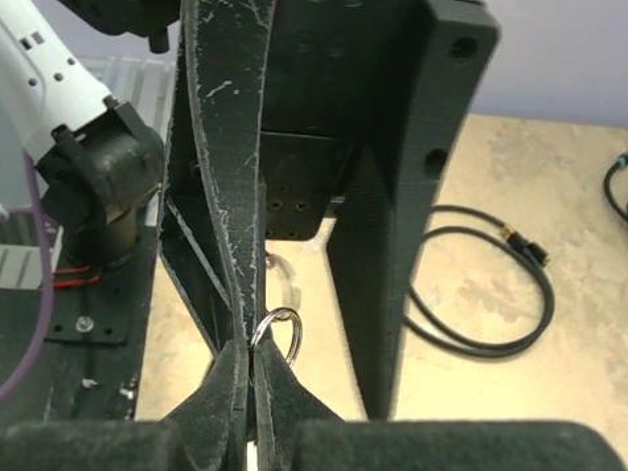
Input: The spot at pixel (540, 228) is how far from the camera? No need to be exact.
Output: roughly 64 cm
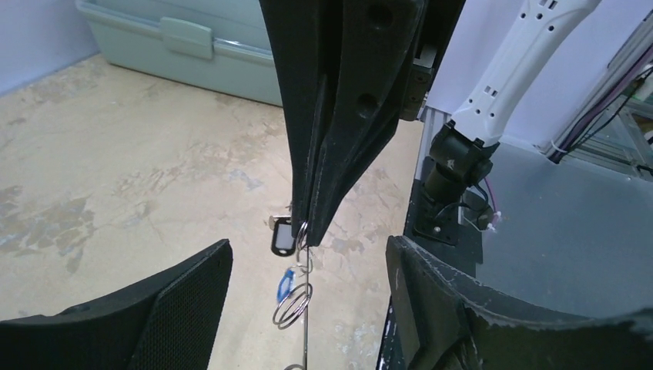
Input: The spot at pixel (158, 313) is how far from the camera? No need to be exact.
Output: roughly 8 cm
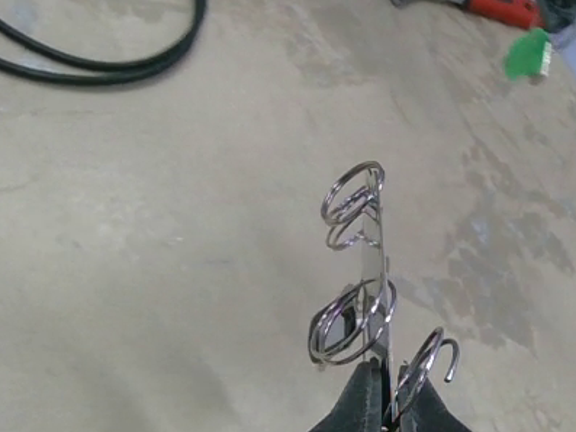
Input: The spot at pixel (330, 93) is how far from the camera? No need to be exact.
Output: roughly 45 cm
